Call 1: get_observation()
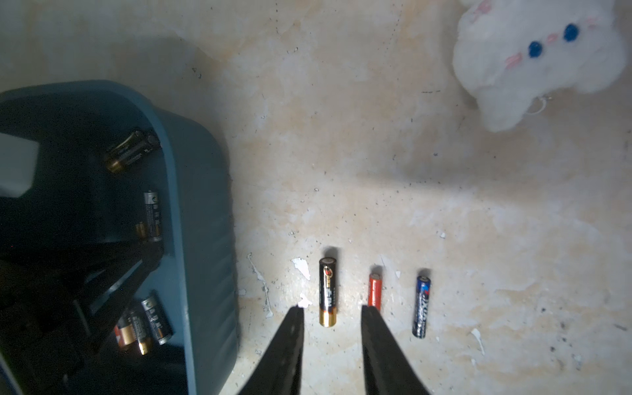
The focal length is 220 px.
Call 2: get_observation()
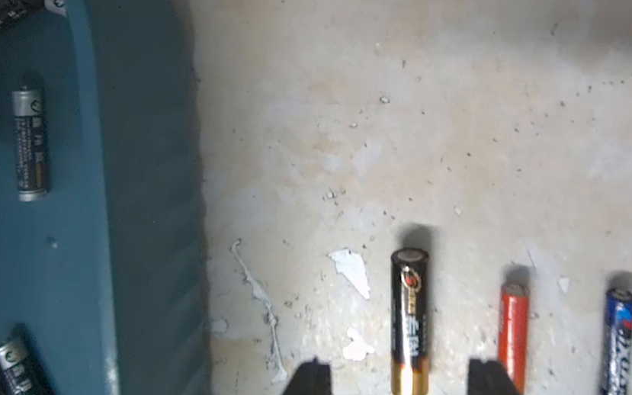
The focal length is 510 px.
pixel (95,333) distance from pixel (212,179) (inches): 3.3
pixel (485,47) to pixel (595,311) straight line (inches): 3.7
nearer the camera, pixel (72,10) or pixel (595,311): pixel (72,10)
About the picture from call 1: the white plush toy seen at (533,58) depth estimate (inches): 4.4
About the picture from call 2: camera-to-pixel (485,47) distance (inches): 6.6
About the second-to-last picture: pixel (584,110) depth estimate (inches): 5.6
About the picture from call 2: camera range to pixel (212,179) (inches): 8.4
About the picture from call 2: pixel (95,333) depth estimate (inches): 9.5
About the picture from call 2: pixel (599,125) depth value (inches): 6.5
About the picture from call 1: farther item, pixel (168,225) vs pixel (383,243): pixel (168,225)
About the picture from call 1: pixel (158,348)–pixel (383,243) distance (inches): 9.3
